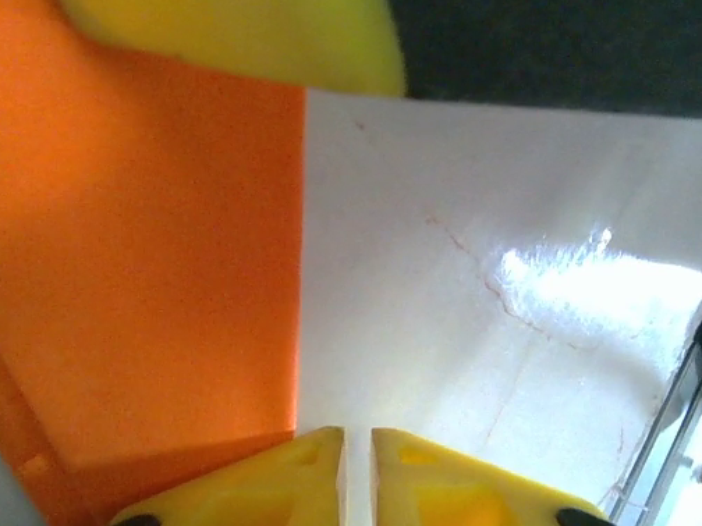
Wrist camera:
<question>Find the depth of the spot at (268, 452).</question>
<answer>~8.1 cm</answer>
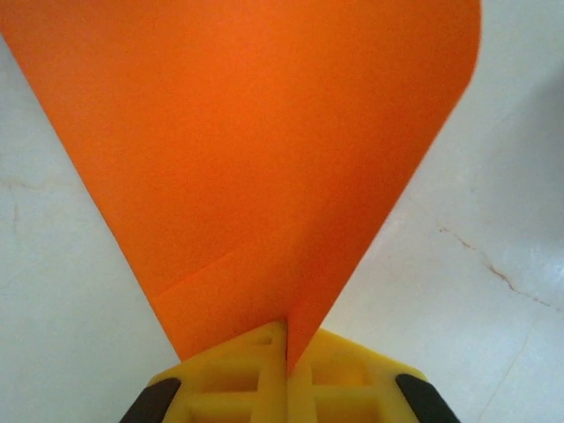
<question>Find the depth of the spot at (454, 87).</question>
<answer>~10.8 cm</answer>
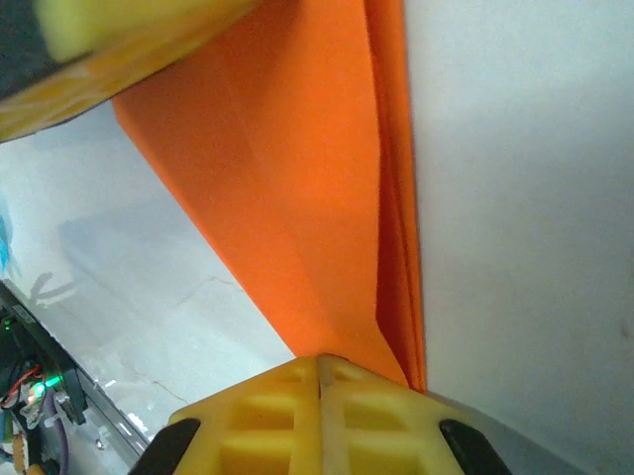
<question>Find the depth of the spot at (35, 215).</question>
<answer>~22.8 cm</answer>
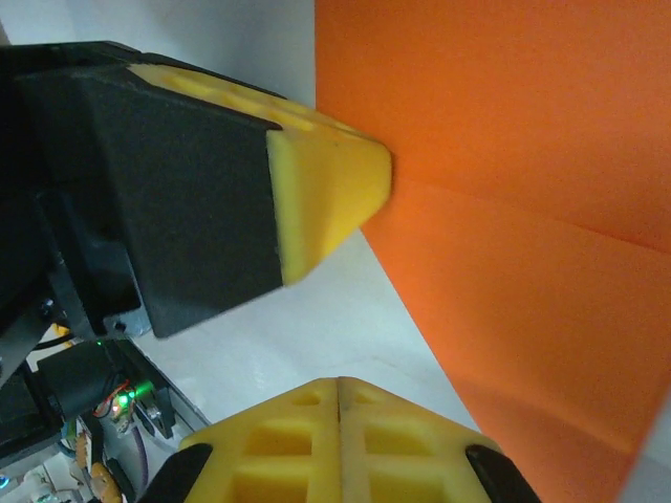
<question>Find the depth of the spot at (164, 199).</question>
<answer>~8.2 cm</answer>
